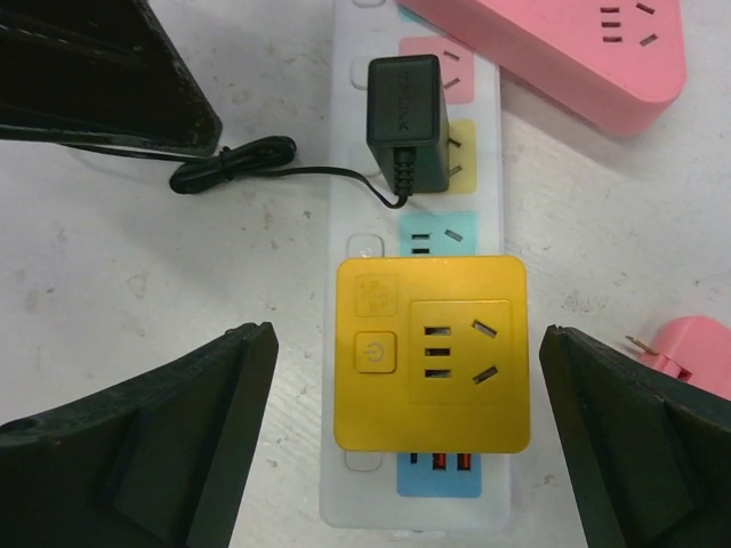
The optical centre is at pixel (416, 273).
(1) What translation vector, in mm, points from the camera to the bare teal outlet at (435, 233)? Axes: x right, y down, z forward.
Solution: (8, -17, 214)
(2) Using the camera axes x right, y down, z forward, what are the x, y, z coordinates of the black adapter in mm?
Solution: (-3, -49, 169)
